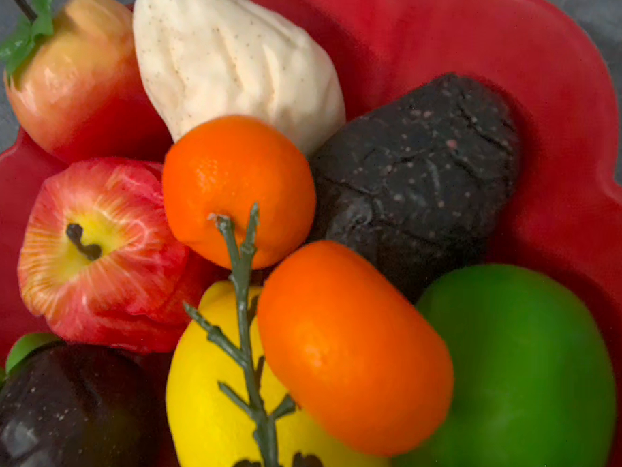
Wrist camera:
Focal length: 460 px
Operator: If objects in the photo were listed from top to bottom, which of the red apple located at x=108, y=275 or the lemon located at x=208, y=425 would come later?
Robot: the lemon
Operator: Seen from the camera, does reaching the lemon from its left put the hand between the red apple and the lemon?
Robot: yes
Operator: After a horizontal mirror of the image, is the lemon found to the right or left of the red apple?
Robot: left
